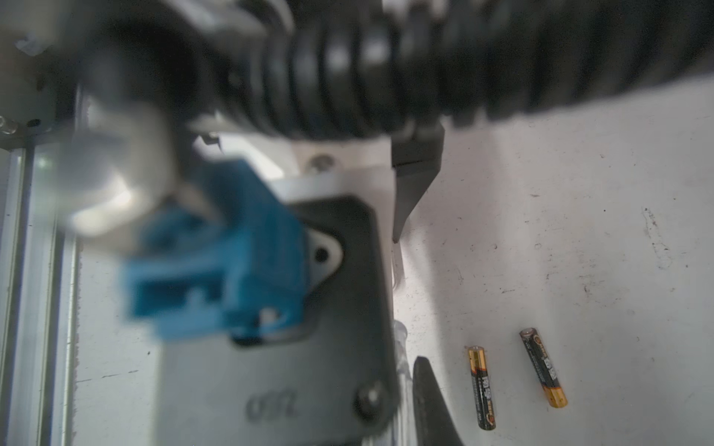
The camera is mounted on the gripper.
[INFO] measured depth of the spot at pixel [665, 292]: 16.9 cm
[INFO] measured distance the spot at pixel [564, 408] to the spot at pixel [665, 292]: 10.3 cm
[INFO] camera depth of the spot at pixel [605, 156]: 19.0 cm
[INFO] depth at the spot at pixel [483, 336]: 16.8 cm
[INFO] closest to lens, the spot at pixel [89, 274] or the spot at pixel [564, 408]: the spot at pixel [564, 408]
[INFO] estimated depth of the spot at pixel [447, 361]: 16.5 cm
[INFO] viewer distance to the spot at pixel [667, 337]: 16.3 cm
